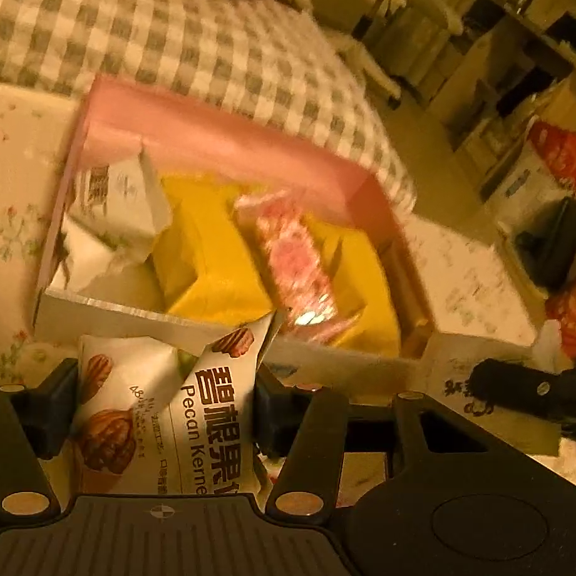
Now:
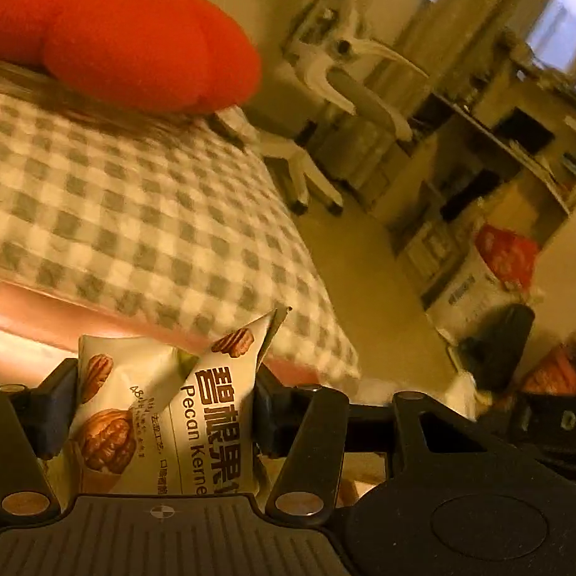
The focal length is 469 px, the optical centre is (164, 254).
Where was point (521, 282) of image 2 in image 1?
[575, 179]
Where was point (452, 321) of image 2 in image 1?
[509, 214]
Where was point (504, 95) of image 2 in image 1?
[555, 0]
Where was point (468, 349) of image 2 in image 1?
[524, 243]
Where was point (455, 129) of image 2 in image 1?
[508, 30]
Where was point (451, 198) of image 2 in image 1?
[506, 94]
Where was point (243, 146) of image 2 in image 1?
[300, 10]
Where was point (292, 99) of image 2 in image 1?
out of view
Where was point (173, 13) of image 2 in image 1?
out of view
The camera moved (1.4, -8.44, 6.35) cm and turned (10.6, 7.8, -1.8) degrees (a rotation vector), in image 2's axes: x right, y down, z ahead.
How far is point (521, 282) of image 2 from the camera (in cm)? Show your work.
In image 1: (575, 179)
Lens distortion: too large to triangulate
Depth ≈ 127.2 cm
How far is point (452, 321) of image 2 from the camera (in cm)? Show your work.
In image 1: (509, 214)
Lens distortion: too large to triangulate
Depth ≈ 147.4 cm
